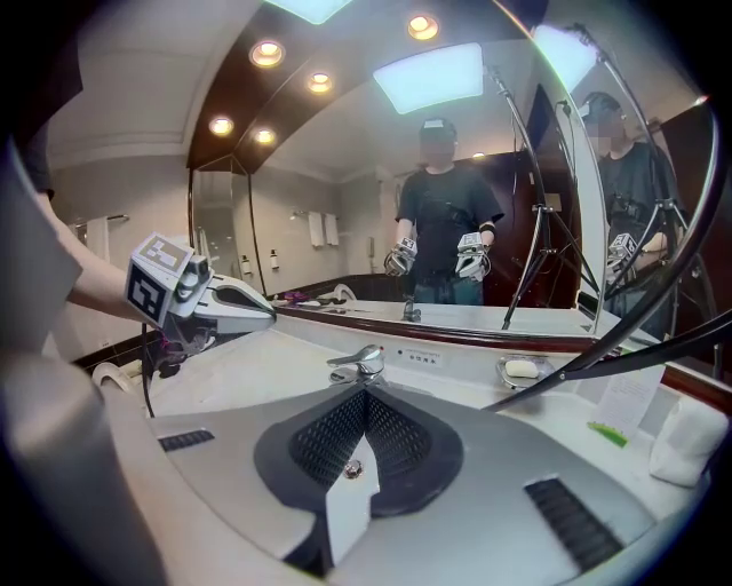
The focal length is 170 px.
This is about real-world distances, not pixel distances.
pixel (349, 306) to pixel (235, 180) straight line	55.3in
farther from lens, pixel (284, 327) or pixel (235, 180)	pixel (235, 180)
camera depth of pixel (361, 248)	79.8in
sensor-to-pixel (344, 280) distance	82.9in
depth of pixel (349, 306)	45.1in
